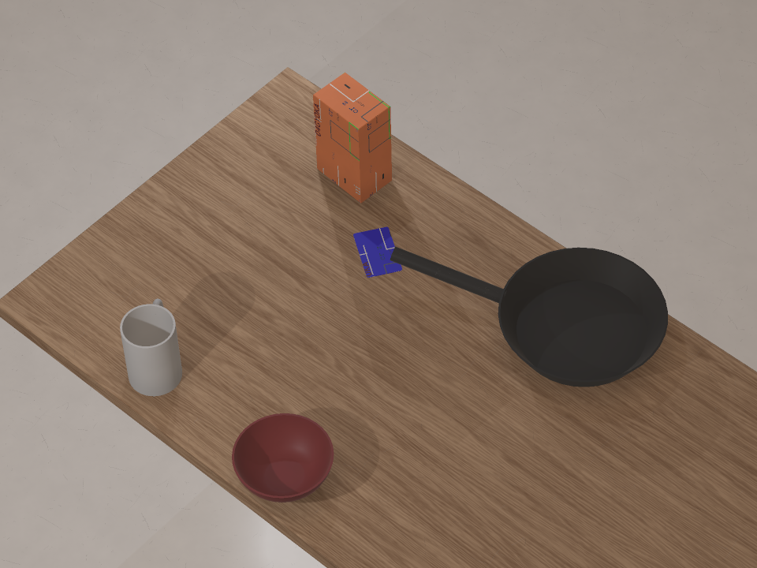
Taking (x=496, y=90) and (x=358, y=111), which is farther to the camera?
(x=496, y=90)

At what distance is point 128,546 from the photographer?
4001 millimetres

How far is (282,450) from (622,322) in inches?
20.77

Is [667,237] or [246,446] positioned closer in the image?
[246,446]

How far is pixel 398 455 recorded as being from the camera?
318.8cm

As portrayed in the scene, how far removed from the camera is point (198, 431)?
10.562ft

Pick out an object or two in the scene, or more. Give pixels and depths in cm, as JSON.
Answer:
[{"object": "mug", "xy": [151, 349], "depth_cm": 317.2}, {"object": "pan", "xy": [571, 312], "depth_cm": 333.1}]

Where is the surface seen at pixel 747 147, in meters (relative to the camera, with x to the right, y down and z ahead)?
(0.722, -0.268, 4.544)

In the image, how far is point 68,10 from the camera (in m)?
4.810

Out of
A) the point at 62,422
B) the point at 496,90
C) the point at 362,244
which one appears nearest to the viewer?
the point at 362,244

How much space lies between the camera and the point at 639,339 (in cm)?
329.9

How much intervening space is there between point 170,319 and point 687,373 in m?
0.728

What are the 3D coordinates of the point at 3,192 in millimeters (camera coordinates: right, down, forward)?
(-728, -178, 4506)

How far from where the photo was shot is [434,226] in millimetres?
3440

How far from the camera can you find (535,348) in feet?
10.803

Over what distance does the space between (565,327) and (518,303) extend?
0.077 metres

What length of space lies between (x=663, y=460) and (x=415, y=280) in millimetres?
464

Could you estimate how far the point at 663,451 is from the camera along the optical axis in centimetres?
318.5
